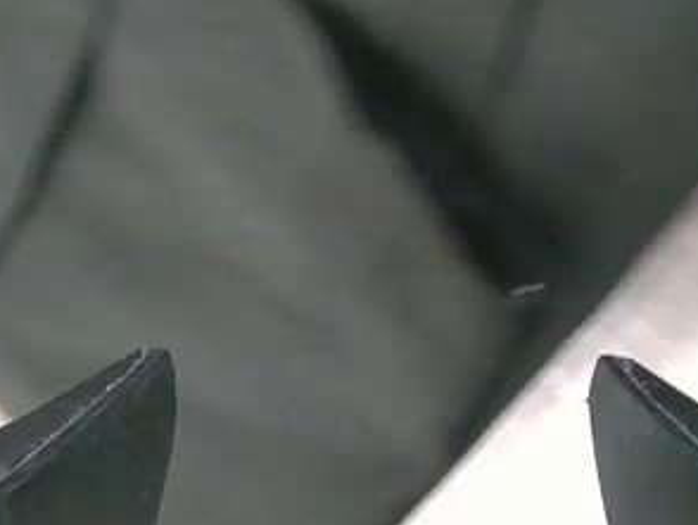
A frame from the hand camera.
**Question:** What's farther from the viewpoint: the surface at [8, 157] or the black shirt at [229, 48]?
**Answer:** the surface at [8, 157]

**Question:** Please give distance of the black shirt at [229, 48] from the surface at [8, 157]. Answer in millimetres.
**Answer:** 86 mm

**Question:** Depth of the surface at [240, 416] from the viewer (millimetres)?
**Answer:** 230 mm

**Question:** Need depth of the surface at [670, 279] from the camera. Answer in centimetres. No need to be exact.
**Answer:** 18 cm

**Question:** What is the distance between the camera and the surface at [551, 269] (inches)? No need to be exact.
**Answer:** 7 in

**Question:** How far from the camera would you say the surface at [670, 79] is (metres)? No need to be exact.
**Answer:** 0.17 m

